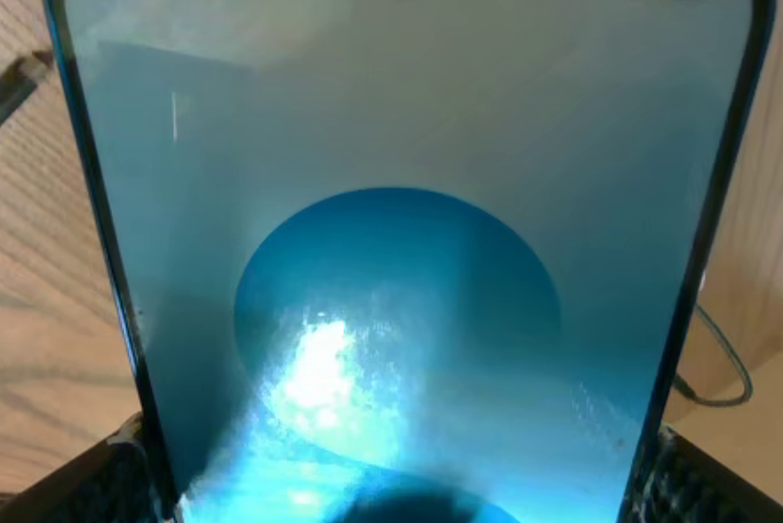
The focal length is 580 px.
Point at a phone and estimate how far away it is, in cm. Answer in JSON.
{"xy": [410, 124], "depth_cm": 6.7}
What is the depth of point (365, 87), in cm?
6.6
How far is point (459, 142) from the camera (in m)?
0.068
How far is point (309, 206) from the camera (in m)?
0.072
